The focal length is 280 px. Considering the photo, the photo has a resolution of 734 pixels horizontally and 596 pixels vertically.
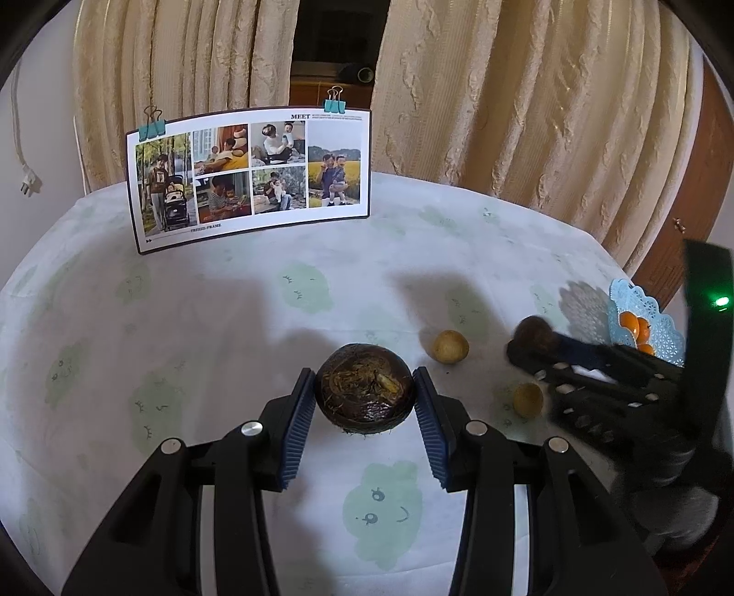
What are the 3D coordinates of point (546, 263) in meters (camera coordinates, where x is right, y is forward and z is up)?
(0.275, 0.360, 0.059)

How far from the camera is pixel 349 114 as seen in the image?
0.926 feet

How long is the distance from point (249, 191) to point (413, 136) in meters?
0.465

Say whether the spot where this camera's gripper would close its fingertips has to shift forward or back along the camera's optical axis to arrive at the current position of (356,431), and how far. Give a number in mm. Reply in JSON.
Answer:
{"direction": "back", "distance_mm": 26}

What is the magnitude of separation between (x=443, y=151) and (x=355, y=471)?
616 mm

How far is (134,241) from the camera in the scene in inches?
10.23

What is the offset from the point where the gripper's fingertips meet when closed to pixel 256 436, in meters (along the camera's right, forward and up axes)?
(-0.031, -0.060, -0.004)

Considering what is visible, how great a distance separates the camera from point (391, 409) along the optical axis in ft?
0.334

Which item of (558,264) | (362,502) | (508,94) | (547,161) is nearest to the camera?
(362,502)

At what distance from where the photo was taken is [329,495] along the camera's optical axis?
5.14 inches

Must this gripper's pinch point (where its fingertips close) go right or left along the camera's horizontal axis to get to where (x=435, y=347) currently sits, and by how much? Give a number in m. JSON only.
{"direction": "right", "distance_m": 0.054}

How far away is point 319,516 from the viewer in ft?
0.395

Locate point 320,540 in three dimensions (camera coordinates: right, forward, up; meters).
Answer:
(-0.023, 0.110, -0.128)

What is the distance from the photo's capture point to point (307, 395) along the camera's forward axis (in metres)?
0.101

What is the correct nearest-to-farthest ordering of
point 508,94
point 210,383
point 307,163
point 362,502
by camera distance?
1. point 362,502
2. point 210,383
3. point 307,163
4. point 508,94

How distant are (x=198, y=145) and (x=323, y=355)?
0.832 feet

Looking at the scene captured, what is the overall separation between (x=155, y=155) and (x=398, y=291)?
298 millimetres

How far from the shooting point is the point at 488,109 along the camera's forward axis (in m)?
0.532

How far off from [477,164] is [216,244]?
64.6 cm

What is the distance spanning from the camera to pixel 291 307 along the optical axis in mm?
228

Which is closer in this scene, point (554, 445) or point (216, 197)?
point (554, 445)

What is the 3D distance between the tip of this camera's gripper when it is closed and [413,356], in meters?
0.089

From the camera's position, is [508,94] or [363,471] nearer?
[363,471]

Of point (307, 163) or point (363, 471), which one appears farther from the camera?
point (307, 163)

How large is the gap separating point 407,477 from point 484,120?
75.5 centimetres

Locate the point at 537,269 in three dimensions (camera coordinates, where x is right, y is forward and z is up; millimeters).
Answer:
(245, 342, 47)

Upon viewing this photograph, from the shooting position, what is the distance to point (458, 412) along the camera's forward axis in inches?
3.33
